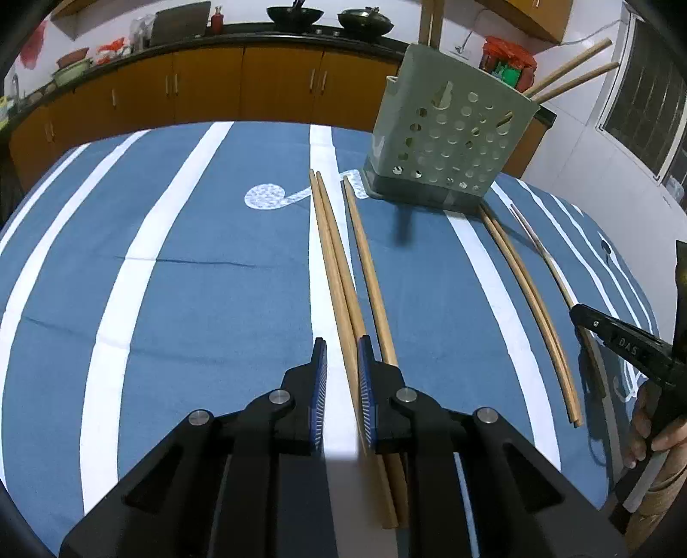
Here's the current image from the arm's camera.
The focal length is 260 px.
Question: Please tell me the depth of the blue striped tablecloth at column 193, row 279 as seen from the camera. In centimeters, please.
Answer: 14.4 cm

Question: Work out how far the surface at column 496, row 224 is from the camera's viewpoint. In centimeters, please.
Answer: 25.3 cm

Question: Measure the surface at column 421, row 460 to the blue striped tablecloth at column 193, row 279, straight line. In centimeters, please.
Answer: 15.1 cm

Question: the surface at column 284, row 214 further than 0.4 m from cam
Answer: no

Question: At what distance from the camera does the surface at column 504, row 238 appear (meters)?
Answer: 0.239 m

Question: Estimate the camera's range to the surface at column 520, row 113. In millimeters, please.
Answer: 161 mm

